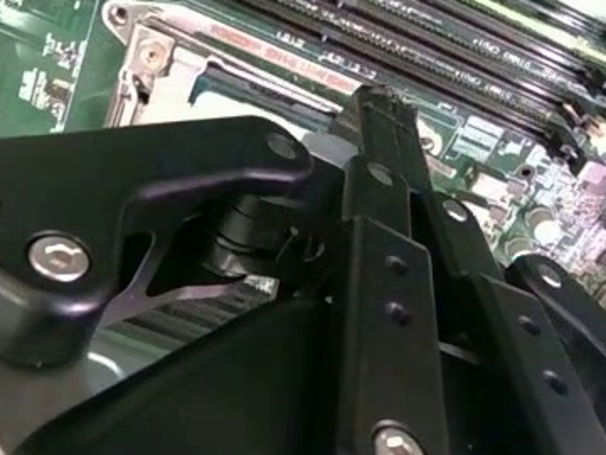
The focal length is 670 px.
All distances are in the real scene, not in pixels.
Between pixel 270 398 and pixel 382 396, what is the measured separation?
13 millimetres

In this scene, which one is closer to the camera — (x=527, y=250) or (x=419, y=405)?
(x=419, y=405)

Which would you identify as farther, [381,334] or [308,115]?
[308,115]

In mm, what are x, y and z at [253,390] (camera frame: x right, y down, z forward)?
(-5, 18, 75)

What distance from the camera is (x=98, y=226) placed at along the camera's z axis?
81 mm

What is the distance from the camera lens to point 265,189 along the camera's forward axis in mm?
109

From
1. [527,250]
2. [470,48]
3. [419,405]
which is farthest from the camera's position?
[527,250]

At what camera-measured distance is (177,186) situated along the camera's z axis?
9.6cm

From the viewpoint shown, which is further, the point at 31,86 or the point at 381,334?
the point at 31,86

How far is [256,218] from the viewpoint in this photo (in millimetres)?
111

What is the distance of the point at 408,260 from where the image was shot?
9.8 centimetres

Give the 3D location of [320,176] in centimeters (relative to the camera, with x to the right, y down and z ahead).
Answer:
(0.3, -0.9, 12.1)

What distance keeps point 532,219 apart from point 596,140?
3.8 centimetres

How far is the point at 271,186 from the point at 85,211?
0.114 feet

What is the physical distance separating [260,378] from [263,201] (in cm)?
4.0

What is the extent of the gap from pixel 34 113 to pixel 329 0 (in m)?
0.10

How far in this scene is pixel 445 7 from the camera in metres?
0.17

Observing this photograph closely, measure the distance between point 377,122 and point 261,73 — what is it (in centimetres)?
5.0

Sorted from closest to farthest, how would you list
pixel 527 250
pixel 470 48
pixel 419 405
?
pixel 419 405
pixel 470 48
pixel 527 250

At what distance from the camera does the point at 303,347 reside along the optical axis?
0.275 feet

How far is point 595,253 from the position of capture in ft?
0.70

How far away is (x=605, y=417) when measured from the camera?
105 millimetres

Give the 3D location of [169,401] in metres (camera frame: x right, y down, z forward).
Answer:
(-0.013, 0.017, 0.069)
